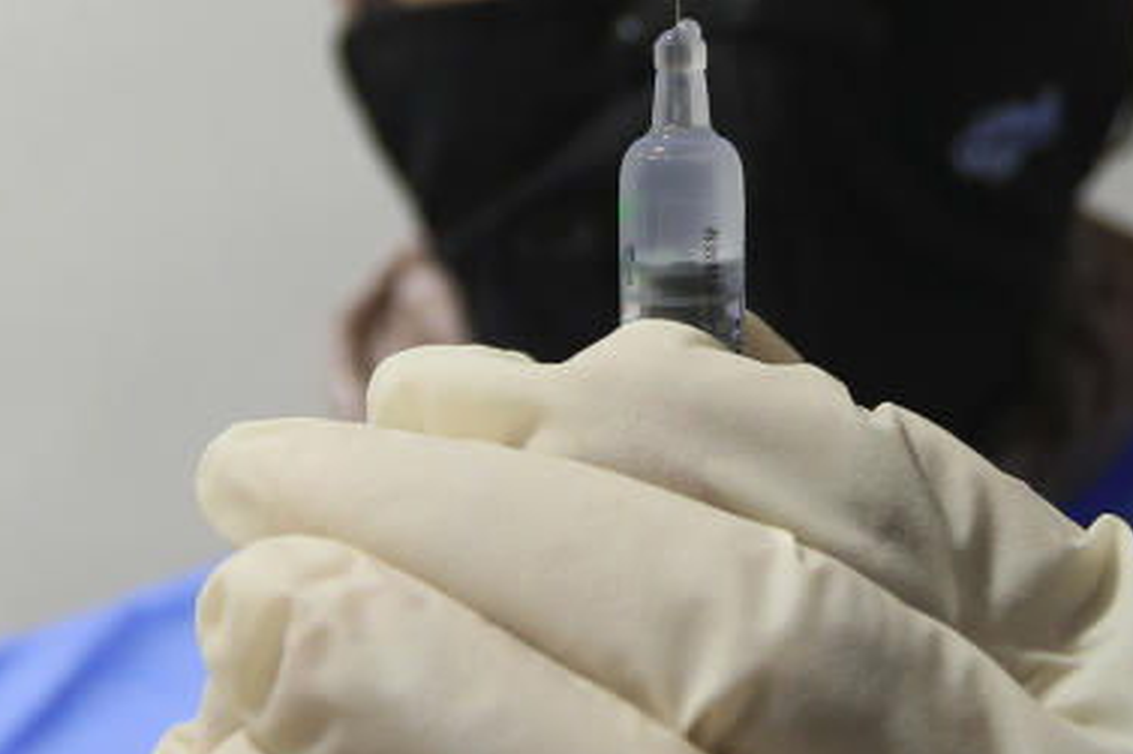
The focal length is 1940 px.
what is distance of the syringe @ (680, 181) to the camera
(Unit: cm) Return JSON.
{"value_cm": 22.3}
